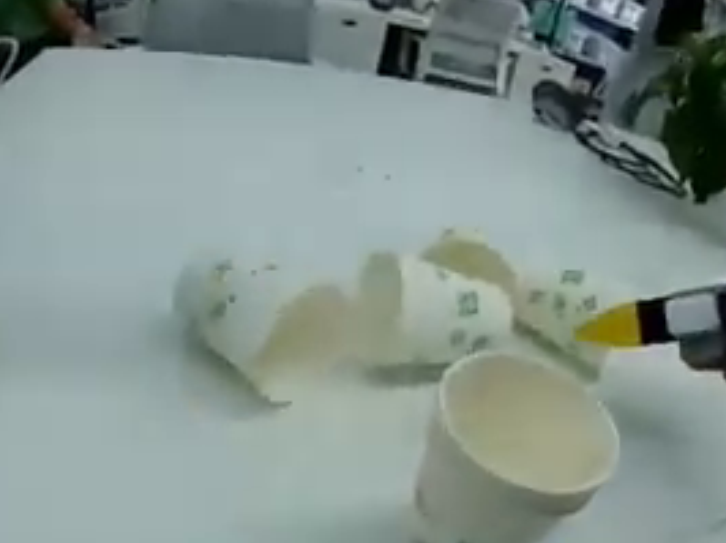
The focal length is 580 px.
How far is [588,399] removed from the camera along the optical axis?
0.719ft

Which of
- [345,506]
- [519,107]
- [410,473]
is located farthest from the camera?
[519,107]

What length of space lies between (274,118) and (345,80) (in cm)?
36.2

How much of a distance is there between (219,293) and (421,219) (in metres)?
0.305

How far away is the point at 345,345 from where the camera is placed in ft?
1.112

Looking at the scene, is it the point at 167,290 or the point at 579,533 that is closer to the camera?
the point at 579,533

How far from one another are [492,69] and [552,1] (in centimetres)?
148.9

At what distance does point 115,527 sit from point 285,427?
10.9 centimetres

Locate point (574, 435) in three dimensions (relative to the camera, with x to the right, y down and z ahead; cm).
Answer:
(8.5, 6.5, 21.5)

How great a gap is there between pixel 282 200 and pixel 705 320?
0.380m

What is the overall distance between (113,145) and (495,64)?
111.19 inches

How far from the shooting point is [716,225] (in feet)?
2.664

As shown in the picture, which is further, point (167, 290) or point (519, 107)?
point (519, 107)

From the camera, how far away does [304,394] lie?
324mm

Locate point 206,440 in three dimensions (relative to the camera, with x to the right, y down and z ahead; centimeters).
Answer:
(-8.1, 8.6, 28.0)

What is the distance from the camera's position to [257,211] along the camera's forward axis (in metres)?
0.512

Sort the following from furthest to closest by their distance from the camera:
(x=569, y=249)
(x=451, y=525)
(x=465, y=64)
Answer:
1. (x=465, y=64)
2. (x=569, y=249)
3. (x=451, y=525)

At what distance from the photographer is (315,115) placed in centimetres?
82.0

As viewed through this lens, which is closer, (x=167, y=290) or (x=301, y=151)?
(x=167, y=290)

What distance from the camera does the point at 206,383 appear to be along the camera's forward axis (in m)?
0.315

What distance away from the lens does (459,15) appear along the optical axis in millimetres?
2853

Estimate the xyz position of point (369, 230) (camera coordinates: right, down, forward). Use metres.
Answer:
(0.006, -0.037, 0.527)

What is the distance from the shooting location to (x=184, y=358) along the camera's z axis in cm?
33.0
